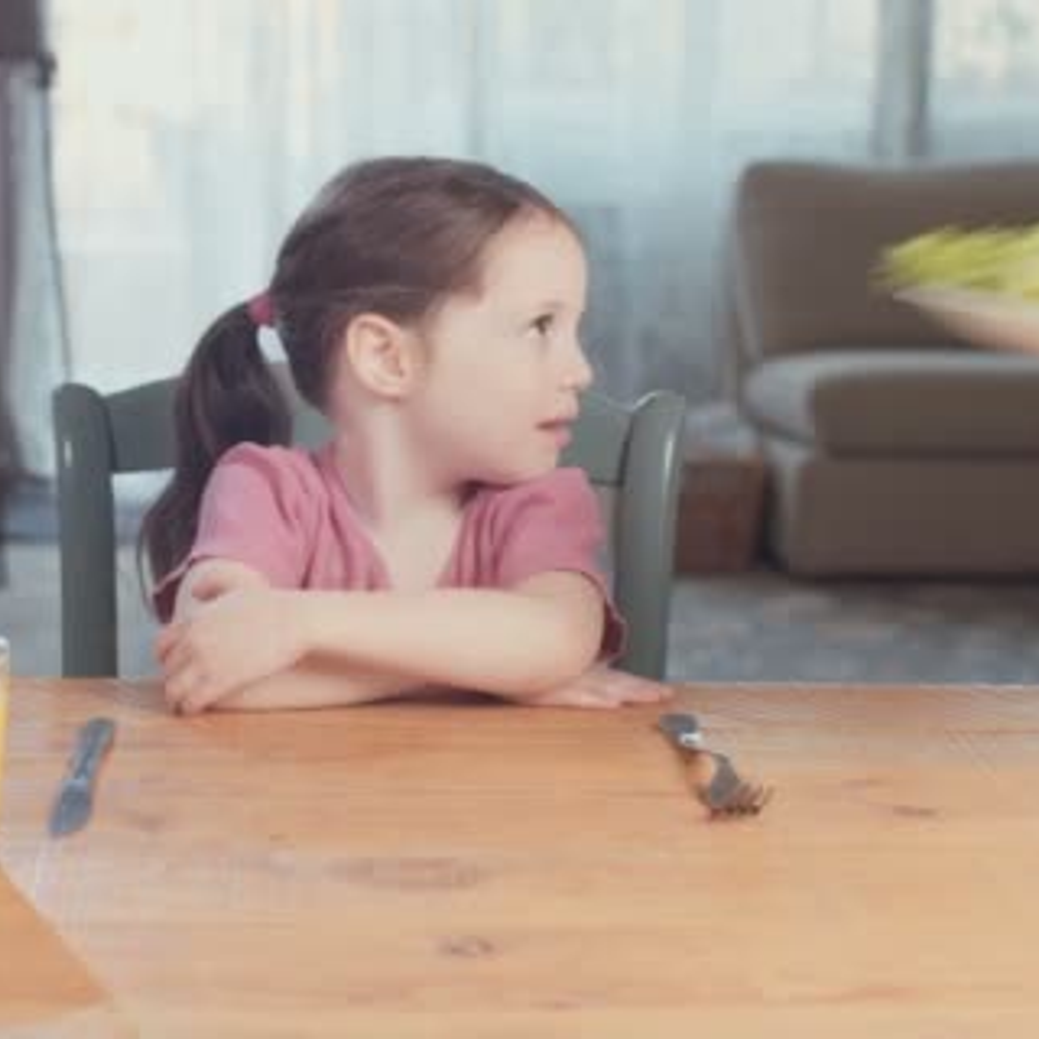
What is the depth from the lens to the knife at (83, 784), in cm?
122.6
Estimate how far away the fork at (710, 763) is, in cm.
120.8
